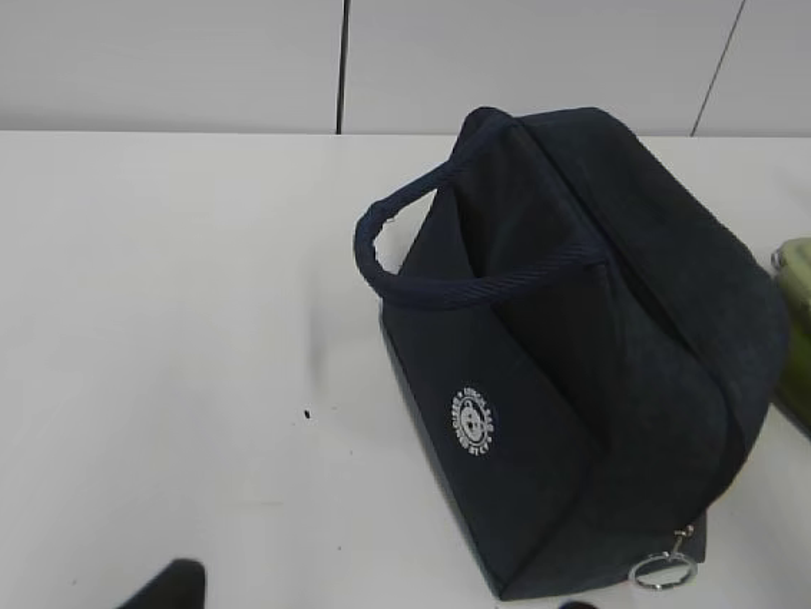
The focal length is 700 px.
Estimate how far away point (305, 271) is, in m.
0.511
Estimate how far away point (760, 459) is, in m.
0.428
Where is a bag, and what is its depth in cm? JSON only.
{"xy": [582, 351], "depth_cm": 29.6}
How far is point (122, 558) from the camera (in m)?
0.356
